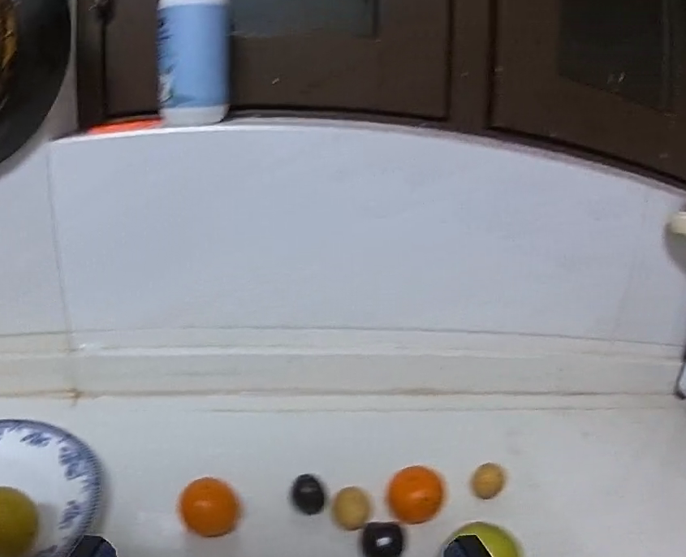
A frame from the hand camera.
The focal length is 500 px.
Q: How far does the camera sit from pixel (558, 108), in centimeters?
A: 50.5 cm
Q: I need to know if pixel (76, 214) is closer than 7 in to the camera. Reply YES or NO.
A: NO
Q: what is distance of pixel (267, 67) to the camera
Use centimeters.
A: 45.9 cm
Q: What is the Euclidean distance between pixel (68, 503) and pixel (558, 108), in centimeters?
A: 60.0 cm
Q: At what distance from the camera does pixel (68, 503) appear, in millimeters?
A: 287 mm
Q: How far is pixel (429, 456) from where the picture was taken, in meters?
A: 0.397 m
